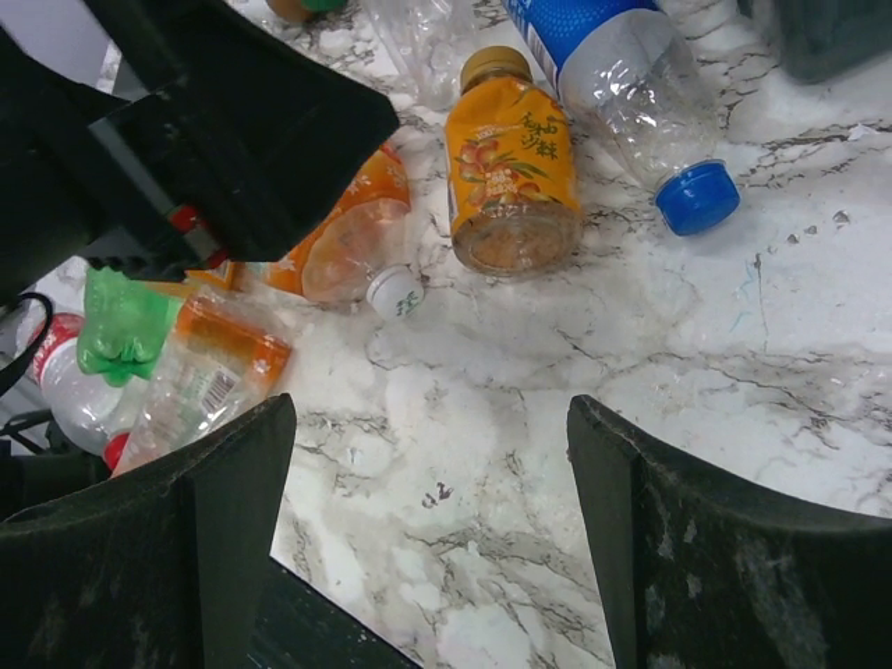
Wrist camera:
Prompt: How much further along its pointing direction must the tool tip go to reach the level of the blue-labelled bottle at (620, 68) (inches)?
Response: 6.4 in

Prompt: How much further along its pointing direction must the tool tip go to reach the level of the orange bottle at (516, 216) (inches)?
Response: 4.5 in

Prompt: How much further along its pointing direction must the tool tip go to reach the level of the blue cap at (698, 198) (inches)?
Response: 4.2 in

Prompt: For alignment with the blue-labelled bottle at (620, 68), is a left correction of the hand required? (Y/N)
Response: N

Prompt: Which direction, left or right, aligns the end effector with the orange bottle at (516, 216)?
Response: Right

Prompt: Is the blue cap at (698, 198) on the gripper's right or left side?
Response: Right

